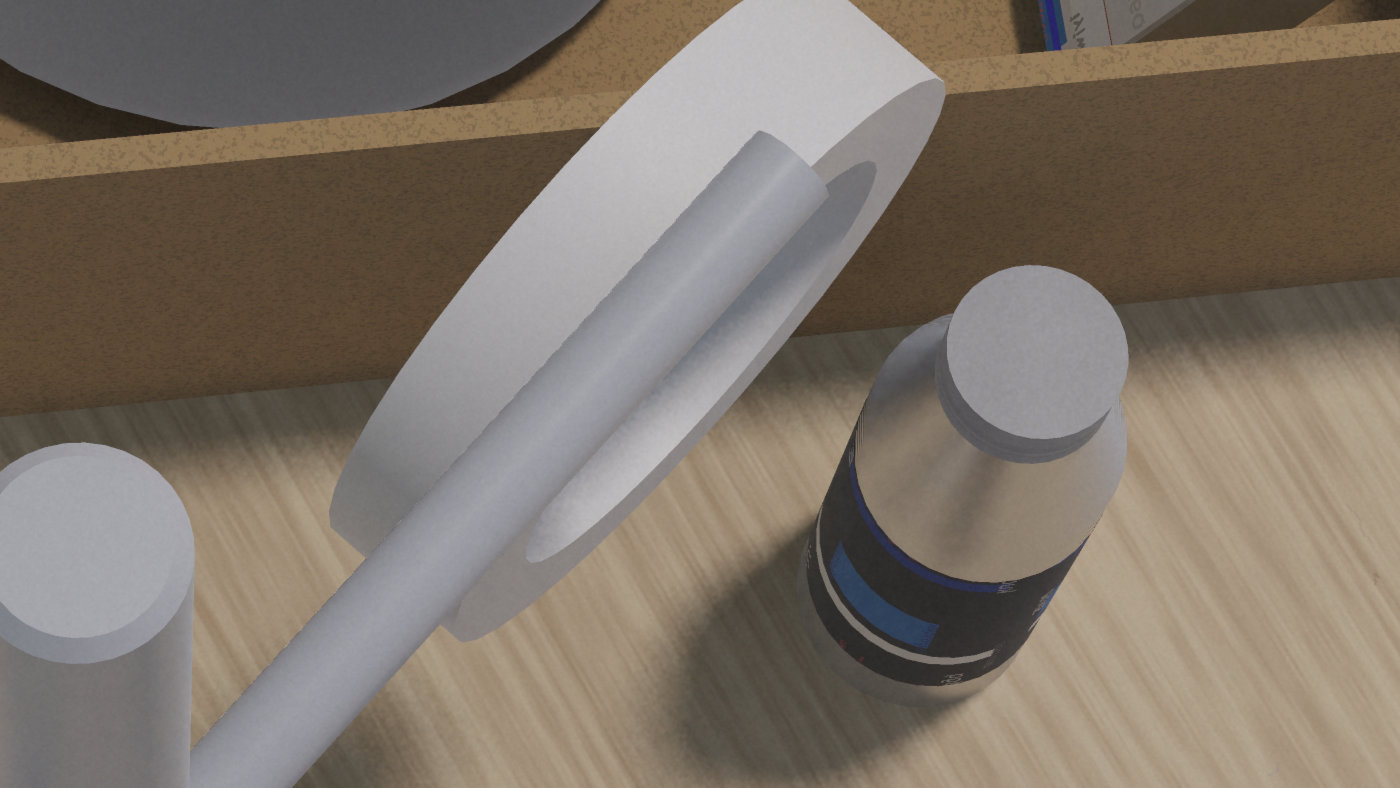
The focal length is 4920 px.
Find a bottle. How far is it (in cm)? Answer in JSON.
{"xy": [967, 488], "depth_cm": 82.0}
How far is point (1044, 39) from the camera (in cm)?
96.6
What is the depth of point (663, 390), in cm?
74.6
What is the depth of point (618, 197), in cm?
65.9
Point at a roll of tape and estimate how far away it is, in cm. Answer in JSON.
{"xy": [603, 231], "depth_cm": 65.8}
